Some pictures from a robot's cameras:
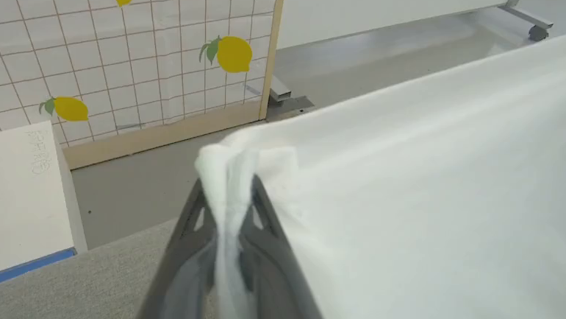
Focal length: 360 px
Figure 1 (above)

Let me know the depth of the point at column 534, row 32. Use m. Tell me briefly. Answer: Approximately 1.44 m.
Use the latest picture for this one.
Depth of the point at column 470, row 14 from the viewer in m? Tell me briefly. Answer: Estimated at 1.57 m.
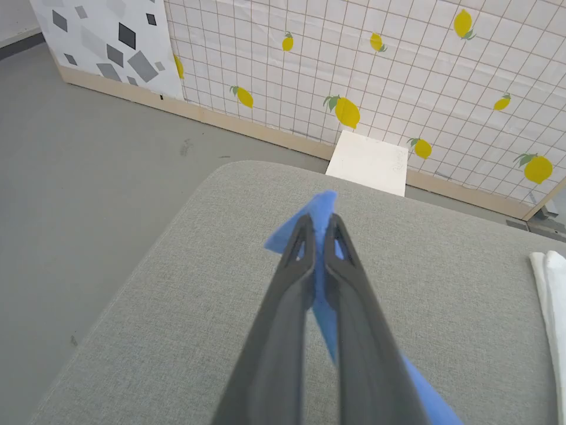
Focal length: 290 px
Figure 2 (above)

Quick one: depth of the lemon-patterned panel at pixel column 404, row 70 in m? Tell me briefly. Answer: Depth: 0.72 m.
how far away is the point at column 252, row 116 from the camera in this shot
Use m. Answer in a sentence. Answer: It's about 1.00 m away.
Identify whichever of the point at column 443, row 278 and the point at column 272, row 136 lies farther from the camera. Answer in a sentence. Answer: The point at column 272, row 136 is further.
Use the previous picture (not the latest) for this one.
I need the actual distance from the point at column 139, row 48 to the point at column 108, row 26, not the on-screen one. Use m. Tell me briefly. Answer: Roughly 0.07 m in a straight line.
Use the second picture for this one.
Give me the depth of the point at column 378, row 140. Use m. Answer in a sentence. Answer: That's 0.89 m.
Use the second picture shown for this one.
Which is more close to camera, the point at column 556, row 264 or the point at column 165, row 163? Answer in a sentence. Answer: I'd say the point at column 556, row 264.
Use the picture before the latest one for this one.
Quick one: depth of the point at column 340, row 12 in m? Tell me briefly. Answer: 1.05 m, roughly.
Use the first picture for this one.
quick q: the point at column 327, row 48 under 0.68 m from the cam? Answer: No.
